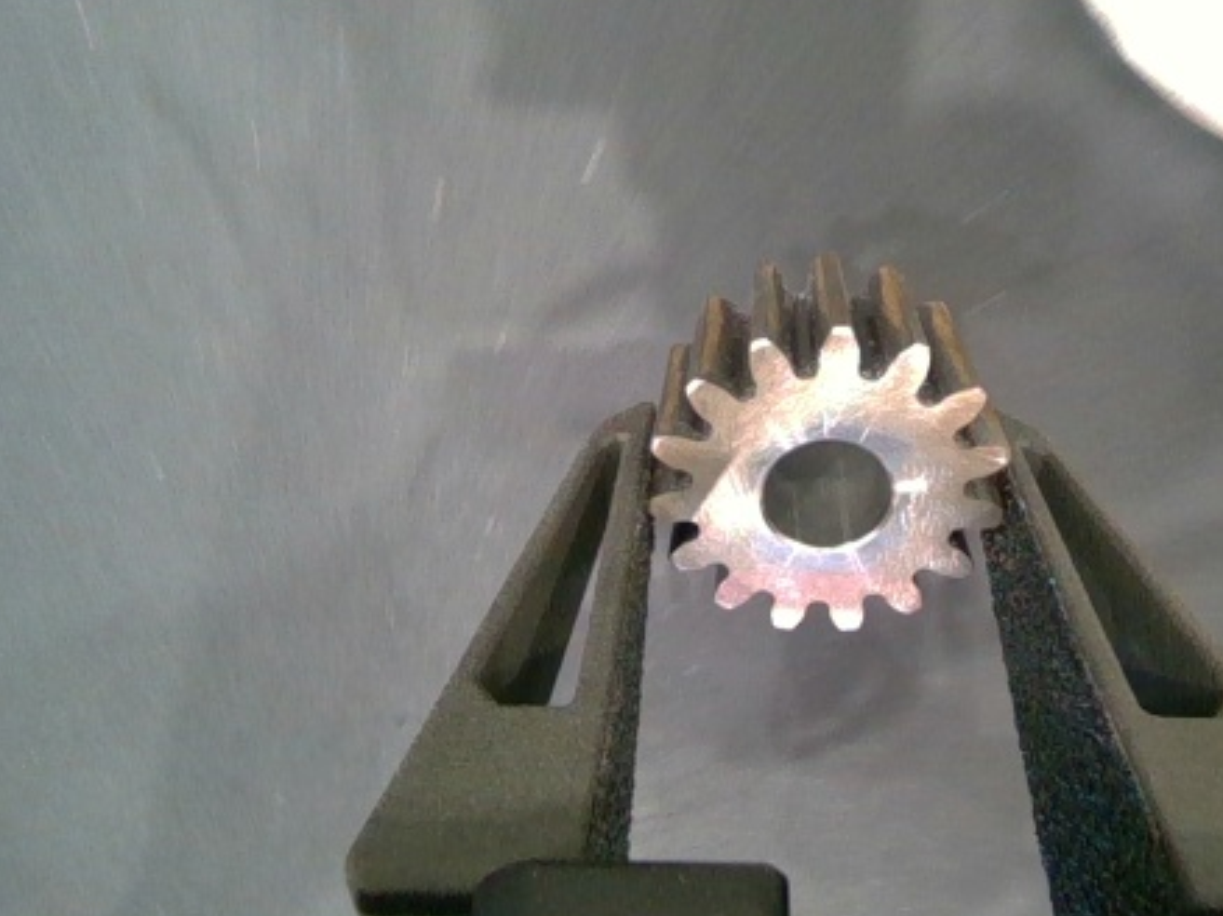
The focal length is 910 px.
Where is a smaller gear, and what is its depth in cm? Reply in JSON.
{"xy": [827, 487], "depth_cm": 10.9}
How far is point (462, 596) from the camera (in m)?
0.17
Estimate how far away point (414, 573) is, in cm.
16.8
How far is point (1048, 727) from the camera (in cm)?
9.1
